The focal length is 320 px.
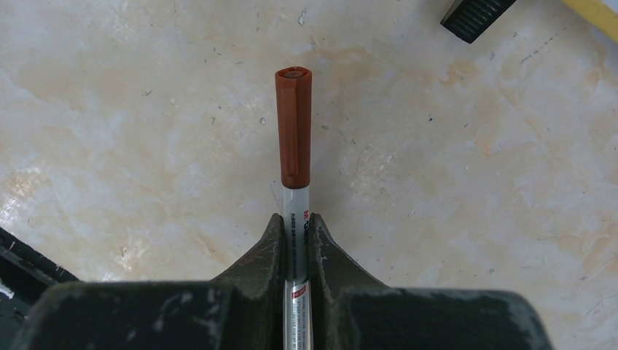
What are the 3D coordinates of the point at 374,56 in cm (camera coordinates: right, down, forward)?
(2.8, -5.2, 13.6)

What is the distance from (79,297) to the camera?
0.032m

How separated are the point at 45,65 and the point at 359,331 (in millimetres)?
174

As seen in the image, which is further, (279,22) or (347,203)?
(347,203)

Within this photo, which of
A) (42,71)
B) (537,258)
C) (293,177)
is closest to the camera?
(293,177)

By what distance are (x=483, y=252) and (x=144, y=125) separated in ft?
0.593

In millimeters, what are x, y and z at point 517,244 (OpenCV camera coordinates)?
(109, 35, 163)

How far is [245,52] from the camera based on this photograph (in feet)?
0.445

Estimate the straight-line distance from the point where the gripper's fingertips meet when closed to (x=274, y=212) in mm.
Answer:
17

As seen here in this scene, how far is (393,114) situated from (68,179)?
160 mm

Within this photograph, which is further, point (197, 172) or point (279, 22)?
point (197, 172)

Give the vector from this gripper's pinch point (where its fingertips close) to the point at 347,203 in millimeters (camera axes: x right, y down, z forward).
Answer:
(23, -8, 8)

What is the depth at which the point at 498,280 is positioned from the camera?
0.557 feet

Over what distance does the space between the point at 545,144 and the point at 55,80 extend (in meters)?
0.227

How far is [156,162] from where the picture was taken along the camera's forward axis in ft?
0.495

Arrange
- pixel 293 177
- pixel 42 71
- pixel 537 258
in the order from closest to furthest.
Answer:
pixel 293 177 → pixel 42 71 → pixel 537 258

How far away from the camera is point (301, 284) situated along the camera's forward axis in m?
0.126

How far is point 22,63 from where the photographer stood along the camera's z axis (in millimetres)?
137

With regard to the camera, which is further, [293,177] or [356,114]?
[356,114]

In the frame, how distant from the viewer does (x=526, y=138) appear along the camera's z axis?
146 millimetres

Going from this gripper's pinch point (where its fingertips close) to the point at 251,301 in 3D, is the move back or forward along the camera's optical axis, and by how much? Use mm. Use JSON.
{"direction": "back", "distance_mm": 107}

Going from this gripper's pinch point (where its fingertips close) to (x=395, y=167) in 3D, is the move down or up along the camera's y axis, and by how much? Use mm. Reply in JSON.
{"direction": "up", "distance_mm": 25}

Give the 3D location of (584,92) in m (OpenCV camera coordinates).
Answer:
(0.124, -0.038, 0.140)

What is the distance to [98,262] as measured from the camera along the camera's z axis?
16.8cm

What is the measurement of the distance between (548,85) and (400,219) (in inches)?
3.51

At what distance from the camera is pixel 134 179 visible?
153mm

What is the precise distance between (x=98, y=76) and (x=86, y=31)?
18 mm
